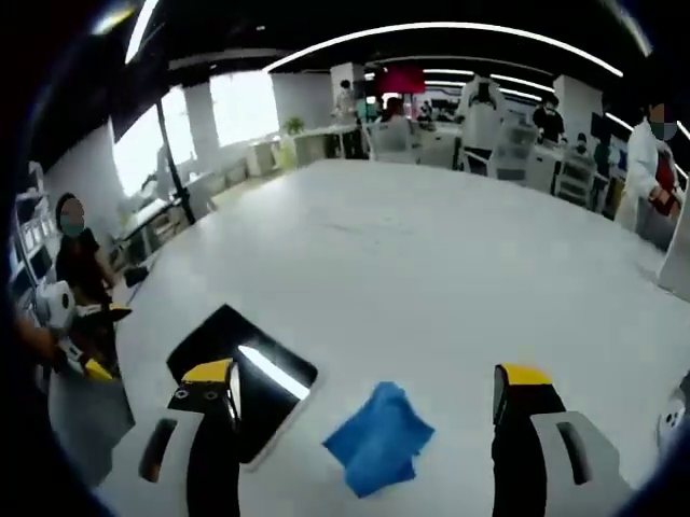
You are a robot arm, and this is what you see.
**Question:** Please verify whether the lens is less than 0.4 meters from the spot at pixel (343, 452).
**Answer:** Yes

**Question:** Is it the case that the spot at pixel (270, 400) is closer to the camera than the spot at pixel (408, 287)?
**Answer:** Yes

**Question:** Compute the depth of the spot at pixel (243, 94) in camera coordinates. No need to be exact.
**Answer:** 3.45 meters

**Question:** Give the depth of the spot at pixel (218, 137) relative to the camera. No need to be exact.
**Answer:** 3.45 meters

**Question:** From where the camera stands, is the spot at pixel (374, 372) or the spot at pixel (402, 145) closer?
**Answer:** The spot at pixel (374, 372)

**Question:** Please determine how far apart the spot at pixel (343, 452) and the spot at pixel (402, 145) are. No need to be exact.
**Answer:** 2.22 meters

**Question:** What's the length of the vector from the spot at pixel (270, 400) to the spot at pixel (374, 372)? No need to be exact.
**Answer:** 0.13 meters

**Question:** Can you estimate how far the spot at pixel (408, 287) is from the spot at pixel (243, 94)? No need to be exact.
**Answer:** 5.48 meters

